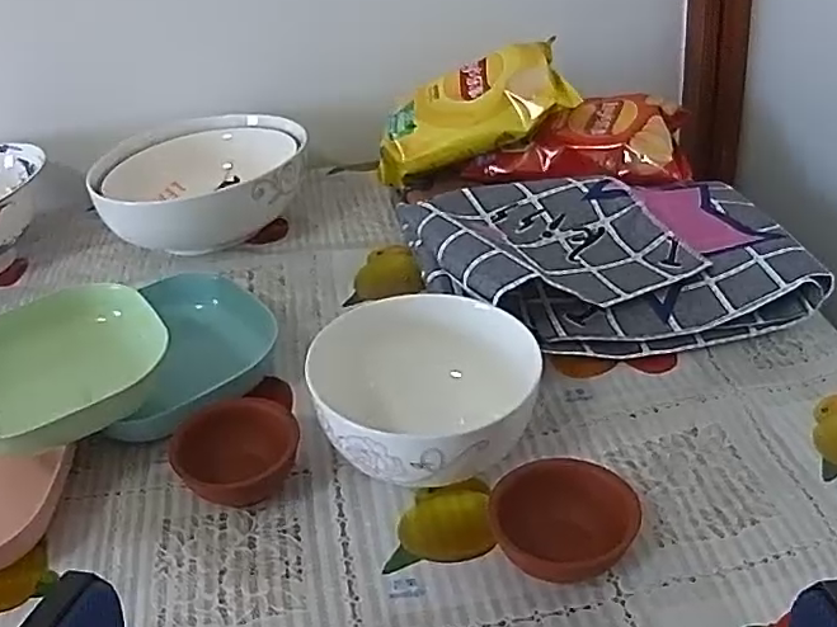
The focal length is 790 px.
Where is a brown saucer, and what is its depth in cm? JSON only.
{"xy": [564, 515], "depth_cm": 37.8}
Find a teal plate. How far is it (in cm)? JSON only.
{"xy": [225, 333], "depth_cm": 52.3}
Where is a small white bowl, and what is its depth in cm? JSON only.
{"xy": [169, 166], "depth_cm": 69.7}
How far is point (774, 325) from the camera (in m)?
0.500
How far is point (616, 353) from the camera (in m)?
0.490
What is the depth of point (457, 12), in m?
0.734
